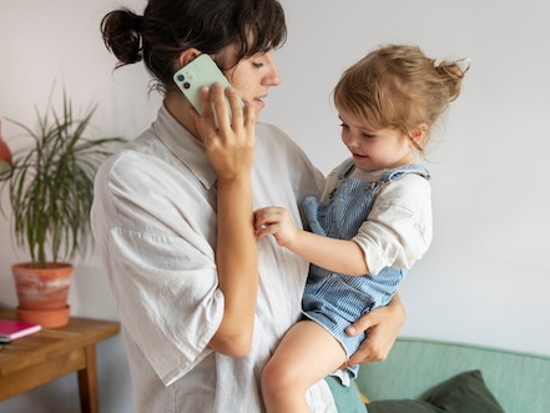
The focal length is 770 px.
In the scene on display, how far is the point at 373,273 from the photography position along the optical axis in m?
1.31

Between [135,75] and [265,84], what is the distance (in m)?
1.49

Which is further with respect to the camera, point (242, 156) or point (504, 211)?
point (504, 211)

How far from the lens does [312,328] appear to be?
1265 millimetres

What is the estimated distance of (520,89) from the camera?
2.18 m

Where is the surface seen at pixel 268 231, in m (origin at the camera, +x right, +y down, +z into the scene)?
(-0.01, 0.04, 1.18)

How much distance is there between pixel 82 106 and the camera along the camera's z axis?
2775 millimetres

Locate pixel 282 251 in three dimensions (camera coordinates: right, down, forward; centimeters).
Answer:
(1, 7, 129)

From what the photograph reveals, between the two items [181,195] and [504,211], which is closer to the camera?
[181,195]

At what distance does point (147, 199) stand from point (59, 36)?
6.06 feet

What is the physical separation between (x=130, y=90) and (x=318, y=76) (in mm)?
697

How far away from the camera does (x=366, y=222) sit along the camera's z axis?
4.41ft

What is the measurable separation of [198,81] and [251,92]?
0.13m

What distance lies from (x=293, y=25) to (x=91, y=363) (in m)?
1.33

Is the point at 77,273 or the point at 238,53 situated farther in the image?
the point at 77,273

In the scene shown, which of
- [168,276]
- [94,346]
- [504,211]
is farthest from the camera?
[94,346]

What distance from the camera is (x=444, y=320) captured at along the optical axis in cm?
234

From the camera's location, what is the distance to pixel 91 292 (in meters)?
2.83

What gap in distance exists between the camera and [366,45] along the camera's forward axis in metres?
2.33

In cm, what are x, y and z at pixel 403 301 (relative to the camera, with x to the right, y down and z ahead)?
(39, 29, 236)

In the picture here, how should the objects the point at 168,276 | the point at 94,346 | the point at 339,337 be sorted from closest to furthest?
the point at 168,276 < the point at 339,337 < the point at 94,346

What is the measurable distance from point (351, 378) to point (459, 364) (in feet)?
3.15

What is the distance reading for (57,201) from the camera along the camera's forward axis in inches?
108
